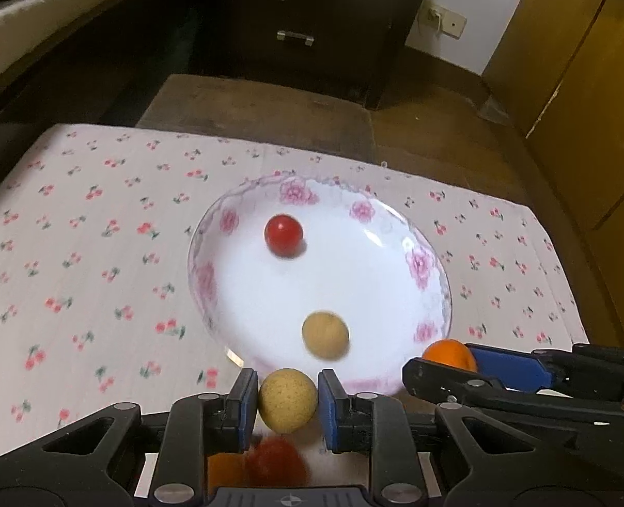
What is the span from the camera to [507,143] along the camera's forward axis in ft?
3.740

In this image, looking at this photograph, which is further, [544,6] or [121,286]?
[544,6]

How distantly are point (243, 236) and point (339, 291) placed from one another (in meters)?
0.082

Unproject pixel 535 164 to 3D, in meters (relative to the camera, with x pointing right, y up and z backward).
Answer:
(0.663, 0.277, -0.989)

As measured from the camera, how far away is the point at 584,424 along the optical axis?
88 mm

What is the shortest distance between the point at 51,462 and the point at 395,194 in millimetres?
369

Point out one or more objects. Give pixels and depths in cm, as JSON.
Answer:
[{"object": "white plate", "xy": [421, 262], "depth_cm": 29.7}, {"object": "tan fruit", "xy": [287, 400], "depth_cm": 13.9}]

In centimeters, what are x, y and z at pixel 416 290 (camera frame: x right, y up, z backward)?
(8.0, -2.7, -29.0)

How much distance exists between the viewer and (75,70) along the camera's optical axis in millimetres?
379

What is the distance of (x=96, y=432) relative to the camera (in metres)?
0.078

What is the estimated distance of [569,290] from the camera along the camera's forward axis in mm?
370

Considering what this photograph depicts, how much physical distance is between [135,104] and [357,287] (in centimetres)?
58.5

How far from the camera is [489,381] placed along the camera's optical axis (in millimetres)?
139

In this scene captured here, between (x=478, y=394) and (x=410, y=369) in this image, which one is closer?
(x=478, y=394)

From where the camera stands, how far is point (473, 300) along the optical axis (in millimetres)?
322

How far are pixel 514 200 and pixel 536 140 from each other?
0.212m

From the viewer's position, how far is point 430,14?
1156 millimetres

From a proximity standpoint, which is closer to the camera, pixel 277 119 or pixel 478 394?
pixel 478 394
